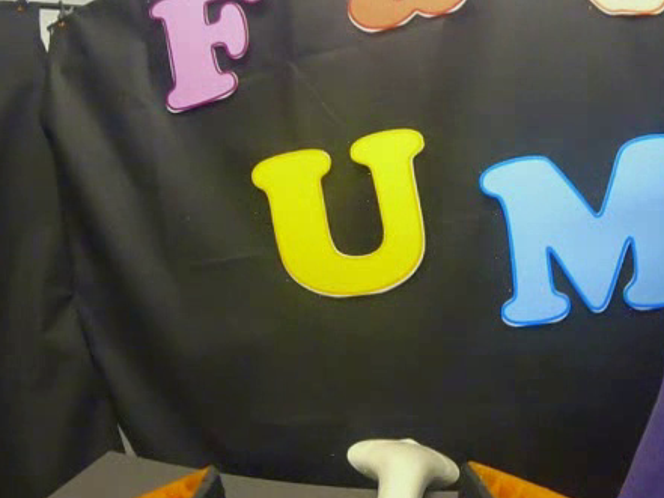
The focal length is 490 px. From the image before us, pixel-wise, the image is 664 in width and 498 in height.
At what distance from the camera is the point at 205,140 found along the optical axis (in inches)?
35.51

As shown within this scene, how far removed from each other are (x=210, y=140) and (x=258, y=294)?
1.136 ft

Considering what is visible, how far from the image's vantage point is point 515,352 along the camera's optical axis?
743 mm

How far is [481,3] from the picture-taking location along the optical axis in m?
0.724

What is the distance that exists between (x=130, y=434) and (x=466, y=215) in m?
0.869

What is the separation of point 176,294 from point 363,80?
1.902 feet

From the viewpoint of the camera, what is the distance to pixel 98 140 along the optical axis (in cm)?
94.1

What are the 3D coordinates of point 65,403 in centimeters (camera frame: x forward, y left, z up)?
(87.4, 55.7, -36.4)

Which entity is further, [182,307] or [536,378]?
[182,307]

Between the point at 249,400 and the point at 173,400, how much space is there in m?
0.177

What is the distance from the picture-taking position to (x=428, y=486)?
0.401m

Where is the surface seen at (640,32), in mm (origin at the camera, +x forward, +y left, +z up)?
(626, -509, 420)

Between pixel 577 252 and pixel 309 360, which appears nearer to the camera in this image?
pixel 577 252

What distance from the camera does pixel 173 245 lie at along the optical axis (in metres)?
0.924

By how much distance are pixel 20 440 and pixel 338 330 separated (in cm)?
70.5

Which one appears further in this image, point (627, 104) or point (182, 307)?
point (182, 307)

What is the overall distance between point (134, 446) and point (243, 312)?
18.04 inches

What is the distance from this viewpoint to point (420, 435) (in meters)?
0.805

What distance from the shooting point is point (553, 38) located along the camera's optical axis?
26.79 inches

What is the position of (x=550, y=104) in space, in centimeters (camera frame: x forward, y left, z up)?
(69.9, -34.4, 26.6)

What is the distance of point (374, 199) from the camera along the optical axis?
2.732ft
